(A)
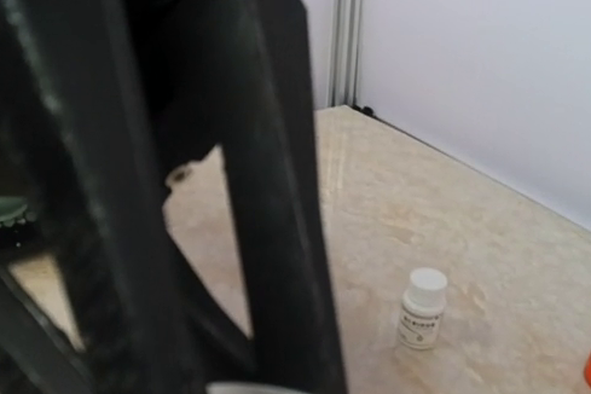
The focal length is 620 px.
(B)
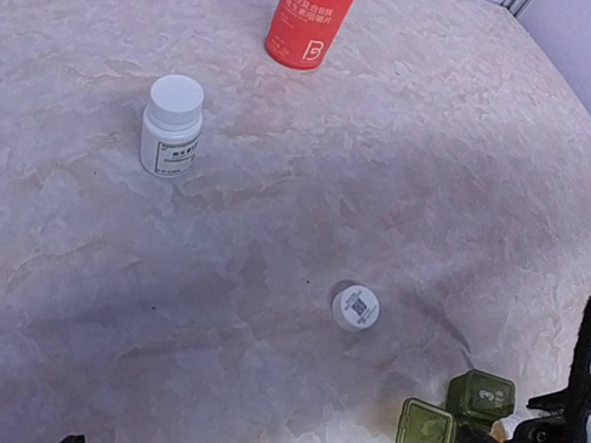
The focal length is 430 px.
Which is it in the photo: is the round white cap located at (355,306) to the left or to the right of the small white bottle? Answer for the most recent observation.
Right.
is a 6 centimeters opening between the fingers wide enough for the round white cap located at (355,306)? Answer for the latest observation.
Yes.
